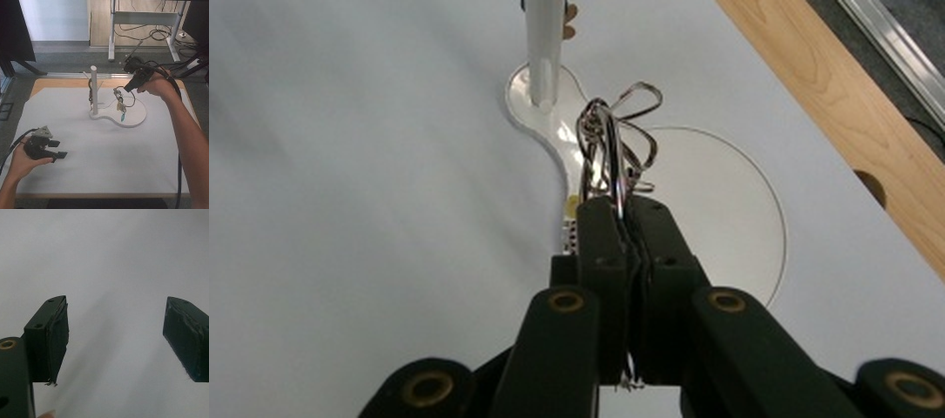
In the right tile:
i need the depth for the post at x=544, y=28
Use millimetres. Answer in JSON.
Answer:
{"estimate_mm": 222}
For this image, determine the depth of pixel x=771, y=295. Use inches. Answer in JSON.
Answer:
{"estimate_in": 12.5}
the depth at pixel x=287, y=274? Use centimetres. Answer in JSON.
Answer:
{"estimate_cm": 30.7}
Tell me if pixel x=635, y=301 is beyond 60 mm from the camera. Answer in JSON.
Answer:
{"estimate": true}
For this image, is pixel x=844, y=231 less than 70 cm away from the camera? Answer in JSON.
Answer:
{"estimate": true}
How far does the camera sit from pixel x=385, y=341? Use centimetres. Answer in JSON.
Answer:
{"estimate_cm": 30.5}
